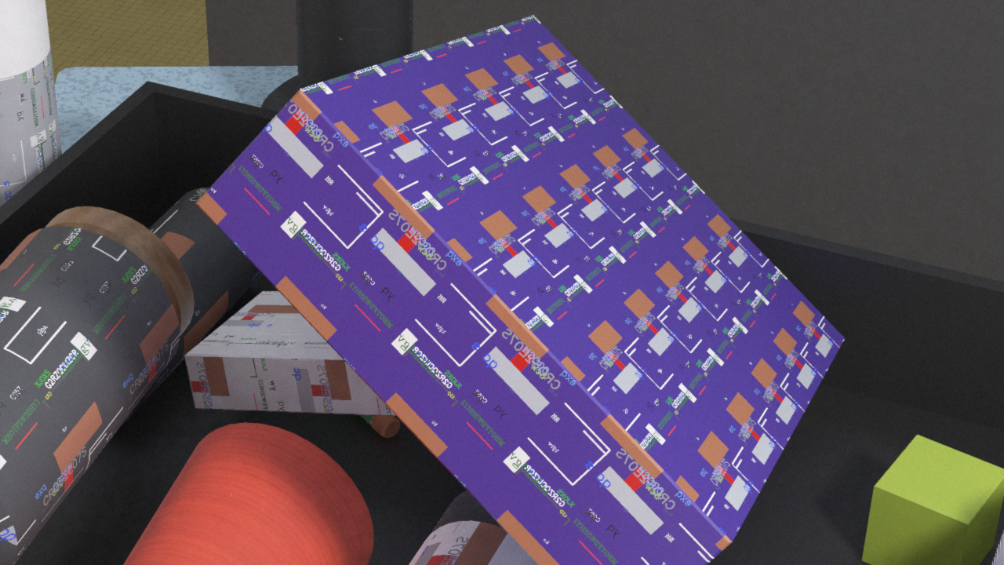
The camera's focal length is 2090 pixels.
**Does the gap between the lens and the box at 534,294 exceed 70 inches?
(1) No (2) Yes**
(1)

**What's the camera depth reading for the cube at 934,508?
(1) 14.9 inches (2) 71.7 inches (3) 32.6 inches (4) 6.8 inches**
(3)

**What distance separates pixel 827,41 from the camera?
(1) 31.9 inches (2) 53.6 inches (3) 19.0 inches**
(2)

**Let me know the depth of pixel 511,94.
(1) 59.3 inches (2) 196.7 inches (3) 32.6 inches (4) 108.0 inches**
(3)

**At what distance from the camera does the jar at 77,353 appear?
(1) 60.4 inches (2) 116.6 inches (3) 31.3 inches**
(3)

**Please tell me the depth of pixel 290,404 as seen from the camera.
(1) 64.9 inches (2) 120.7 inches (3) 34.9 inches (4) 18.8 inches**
(3)

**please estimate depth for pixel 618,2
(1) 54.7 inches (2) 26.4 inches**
(1)

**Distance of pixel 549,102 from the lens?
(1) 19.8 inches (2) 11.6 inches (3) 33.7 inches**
(3)

